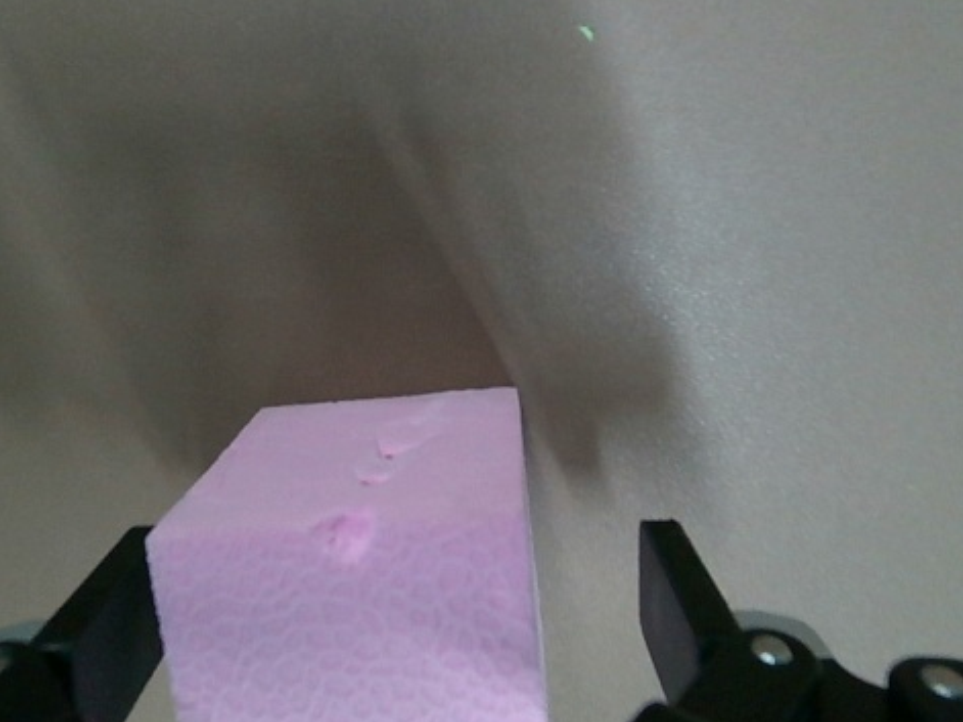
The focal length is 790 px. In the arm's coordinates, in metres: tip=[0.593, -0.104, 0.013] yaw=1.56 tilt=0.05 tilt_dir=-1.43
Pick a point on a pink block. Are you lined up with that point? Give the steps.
Pink block: at (348, 569)
Where the gripper would land: (408, 534)
Gap right in the image ≈ -0.004 m
Gap up in the image ≈ 0.017 m, ignoring height (the point only appears below the landing spot because of the viewpoint)
Image right, in the arm's axes = (cos(yaw), sin(yaw)) = (cos(1.56), sin(1.56)) = (0.011, 1.000)
Image up, in the arm's axes = (-sin(yaw), cos(yaw)) = (-1.000, 0.011)
Move = gap right × image right + gap up × image up = -0.004 × (0.011, 1.000) + 0.017 × (-1.000, 0.011) = (-0.017, -0.004) m
New position = tip + move = (0.593, -0.104) + (-0.017, -0.004) = (0.576, -0.108) m
Distance to move = √((-0.017)² + (-0.004)²) = 0.017 m
Lined up (within 0.02 m)? 0.017 < 0.02, so yes
